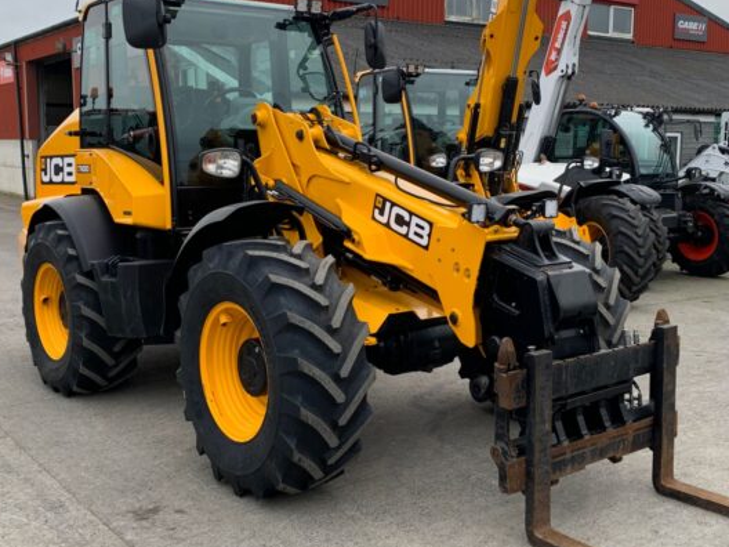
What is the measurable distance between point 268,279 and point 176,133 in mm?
1784

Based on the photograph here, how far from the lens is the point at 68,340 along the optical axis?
609cm

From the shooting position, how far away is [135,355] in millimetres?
6166

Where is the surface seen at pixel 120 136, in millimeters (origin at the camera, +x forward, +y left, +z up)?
(5981, 1633, 924)

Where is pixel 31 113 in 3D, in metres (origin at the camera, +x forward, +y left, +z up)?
(26.82, 9.96, 4.78)

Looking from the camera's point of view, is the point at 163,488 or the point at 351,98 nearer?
the point at 163,488

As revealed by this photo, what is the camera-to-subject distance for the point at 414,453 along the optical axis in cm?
506

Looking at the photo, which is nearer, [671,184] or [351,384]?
[351,384]

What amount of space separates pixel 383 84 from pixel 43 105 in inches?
898

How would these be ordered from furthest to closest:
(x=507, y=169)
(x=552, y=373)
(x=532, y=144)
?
(x=532, y=144) → (x=507, y=169) → (x=552, y=373)

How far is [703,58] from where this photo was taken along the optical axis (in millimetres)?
29833

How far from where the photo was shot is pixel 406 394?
6.25 m

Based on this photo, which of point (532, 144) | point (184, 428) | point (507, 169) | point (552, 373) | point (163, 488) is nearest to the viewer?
point (552, 373)

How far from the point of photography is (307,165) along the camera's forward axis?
4875mm

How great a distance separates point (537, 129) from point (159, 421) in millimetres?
7196

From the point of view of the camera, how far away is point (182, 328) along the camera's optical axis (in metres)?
4.69

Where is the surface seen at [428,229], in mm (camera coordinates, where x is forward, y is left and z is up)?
(4211, -311, 210)

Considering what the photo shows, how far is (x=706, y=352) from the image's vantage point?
24.6 ft

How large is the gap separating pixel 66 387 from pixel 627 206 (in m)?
6.12

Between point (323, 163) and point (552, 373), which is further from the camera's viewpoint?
point (323, 163)

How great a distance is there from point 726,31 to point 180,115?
30.5 m

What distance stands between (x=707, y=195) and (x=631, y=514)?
8.70 meters

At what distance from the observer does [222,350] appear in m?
4.61
